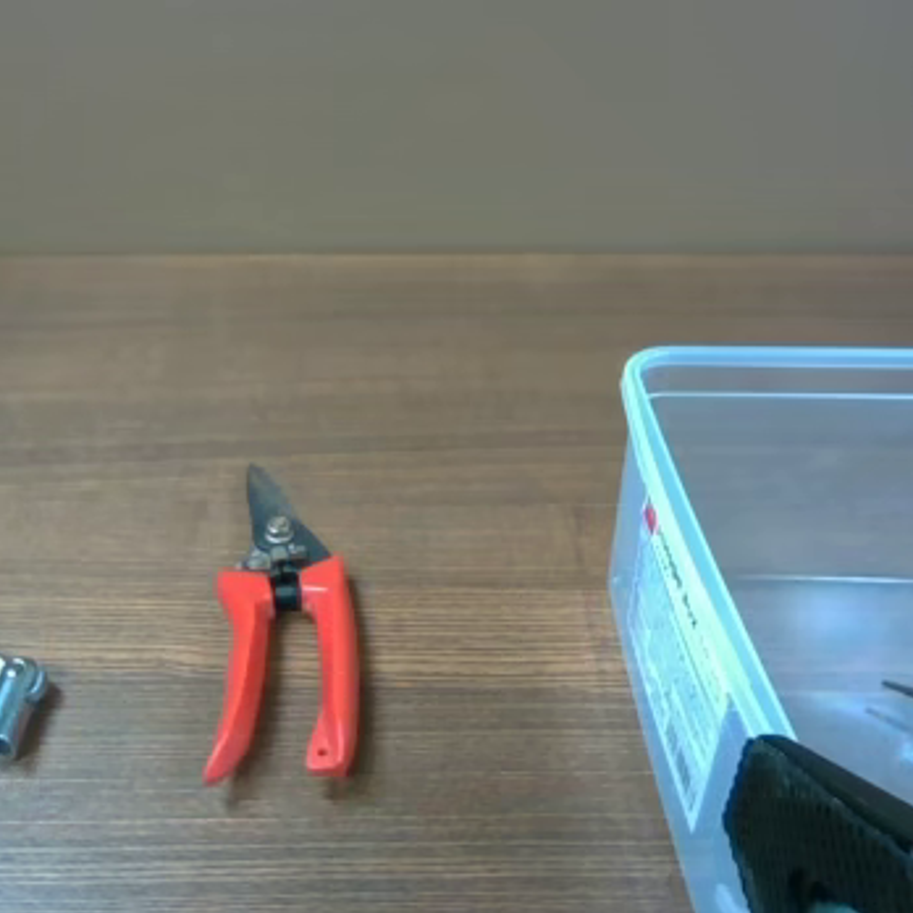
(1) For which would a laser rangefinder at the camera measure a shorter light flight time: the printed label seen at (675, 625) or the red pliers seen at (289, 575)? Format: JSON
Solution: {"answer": "the printed label"}
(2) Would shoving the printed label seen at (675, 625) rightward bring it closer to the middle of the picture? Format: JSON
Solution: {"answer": "no"}
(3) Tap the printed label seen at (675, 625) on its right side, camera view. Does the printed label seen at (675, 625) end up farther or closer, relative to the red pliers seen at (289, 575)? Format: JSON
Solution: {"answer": "closer"}
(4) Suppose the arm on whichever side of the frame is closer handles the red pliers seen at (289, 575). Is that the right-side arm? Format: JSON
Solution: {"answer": "no"}
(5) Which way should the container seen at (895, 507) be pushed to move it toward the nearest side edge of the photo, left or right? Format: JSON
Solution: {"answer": "right"}
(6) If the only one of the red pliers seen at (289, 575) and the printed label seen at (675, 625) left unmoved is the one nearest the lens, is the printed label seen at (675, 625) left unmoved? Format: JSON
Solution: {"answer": "yes"}
